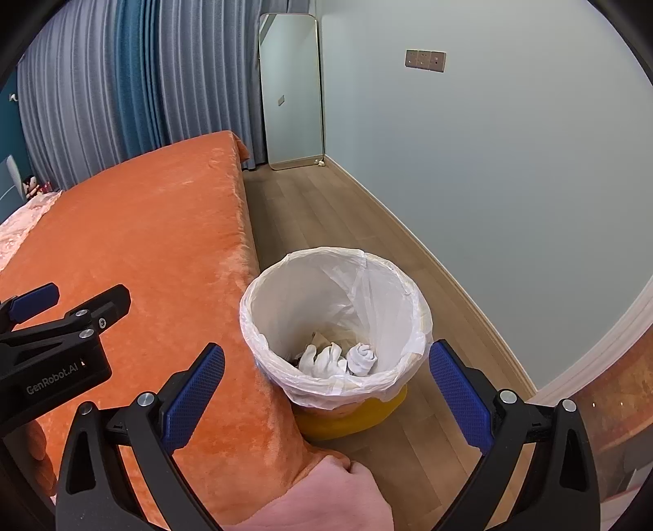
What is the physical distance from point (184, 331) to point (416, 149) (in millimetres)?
1141

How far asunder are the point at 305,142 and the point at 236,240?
1808 millimetres

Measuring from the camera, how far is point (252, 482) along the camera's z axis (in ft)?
0.662

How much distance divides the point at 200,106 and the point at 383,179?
1519mm

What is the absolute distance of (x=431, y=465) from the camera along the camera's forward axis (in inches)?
21.84

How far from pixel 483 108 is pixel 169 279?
102.7cm

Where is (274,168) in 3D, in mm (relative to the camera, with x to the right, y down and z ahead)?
(-453, -899, 1988)

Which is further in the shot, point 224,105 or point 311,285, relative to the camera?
point 224,105

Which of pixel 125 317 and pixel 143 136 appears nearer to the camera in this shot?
pixel 125 317

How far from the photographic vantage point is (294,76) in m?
1.590

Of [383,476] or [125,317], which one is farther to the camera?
[383,476]

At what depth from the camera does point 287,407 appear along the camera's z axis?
0.316m

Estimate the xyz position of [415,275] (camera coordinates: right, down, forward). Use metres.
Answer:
(0.406, 0.003, 1.127)

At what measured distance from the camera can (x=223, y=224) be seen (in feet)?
1.786

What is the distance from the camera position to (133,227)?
55.1 centimetres

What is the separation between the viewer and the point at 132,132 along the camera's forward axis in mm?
1314

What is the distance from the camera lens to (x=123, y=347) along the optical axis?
30.1 cm

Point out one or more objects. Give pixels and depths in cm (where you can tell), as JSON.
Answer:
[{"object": "standing mirror", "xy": [292, 90]}, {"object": "white plastic liner", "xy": [286, 294], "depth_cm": 42.7}, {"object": "orange bed", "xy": [143, 245], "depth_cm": 49.0}]
